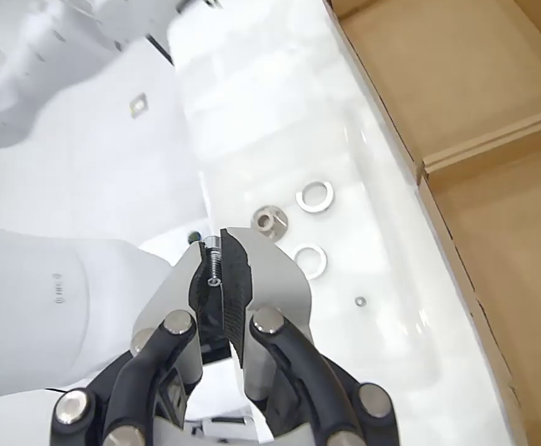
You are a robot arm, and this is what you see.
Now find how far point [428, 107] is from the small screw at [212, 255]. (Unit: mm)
389 millimeters
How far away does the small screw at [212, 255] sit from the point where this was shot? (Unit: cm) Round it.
About 12 centimeters from the camera.
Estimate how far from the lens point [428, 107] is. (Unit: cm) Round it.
It's roughly 40 centimeters from the lens.
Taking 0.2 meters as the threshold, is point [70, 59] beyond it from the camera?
yes
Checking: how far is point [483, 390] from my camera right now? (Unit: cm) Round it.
Depth: 31 centimeters.
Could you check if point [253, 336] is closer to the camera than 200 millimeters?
yes
